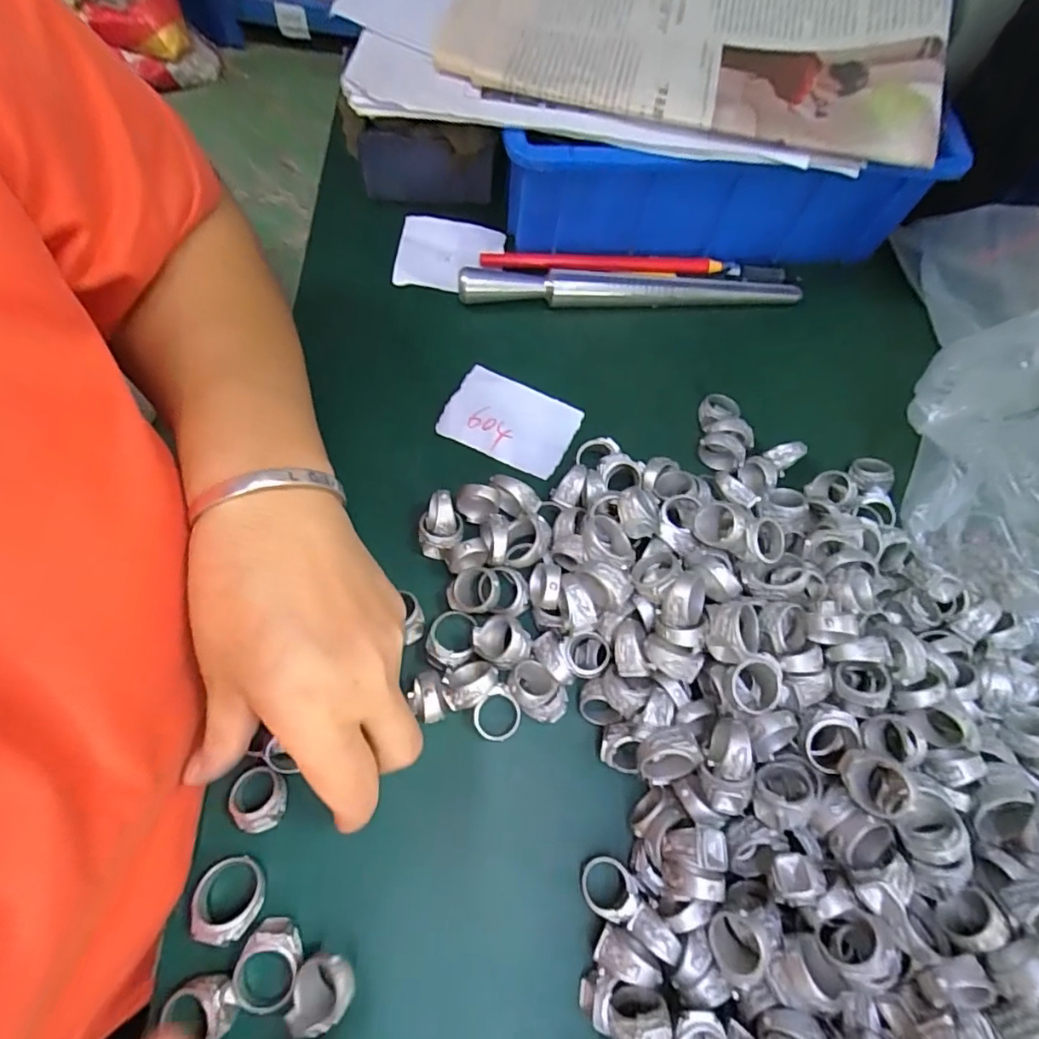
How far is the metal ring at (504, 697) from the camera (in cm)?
26.8
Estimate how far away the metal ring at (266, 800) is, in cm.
24.5
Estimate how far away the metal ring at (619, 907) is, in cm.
24.6
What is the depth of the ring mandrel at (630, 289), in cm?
37.4
